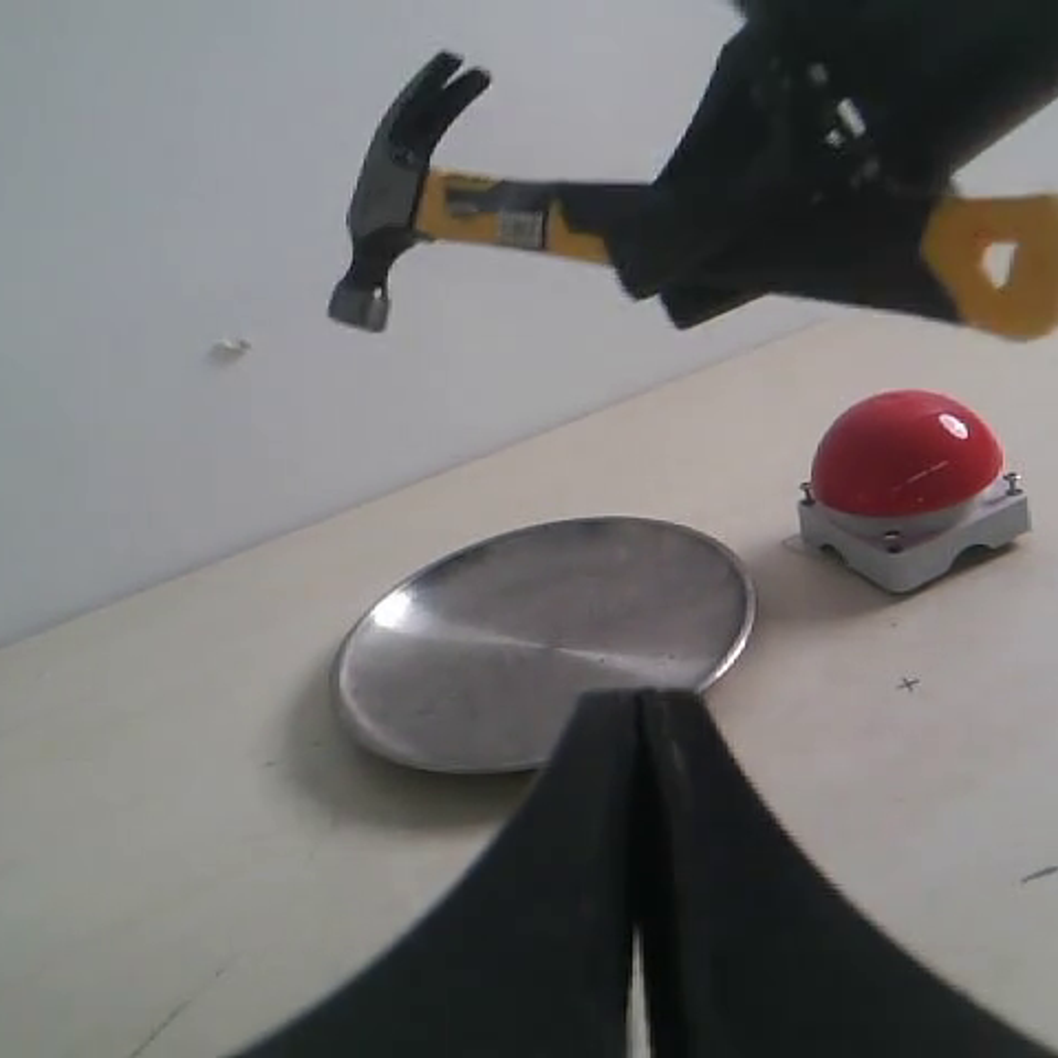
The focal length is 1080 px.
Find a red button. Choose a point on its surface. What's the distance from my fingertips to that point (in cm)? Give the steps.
Where the fingertips would meet: pixel (650, 769), depth: about 12.0 cm
Red button: pixel (911, 452), depth: about 50.3 cm
Ahead = object depth - fingertip depth = 50.3 - 12.0 = 38.3 cm
Right of the fingertips: about 12.6 cm
Down from the fingertips: about -4.4 cm
Total distance = sqrt(ahead^2 + right^2 + down^2) = sqrt(38.3^2 + 12.6^2 + (-4.4)^2) = 40.6 cm
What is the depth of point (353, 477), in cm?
72.0
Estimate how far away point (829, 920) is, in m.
0.074
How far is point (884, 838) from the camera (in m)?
0.381
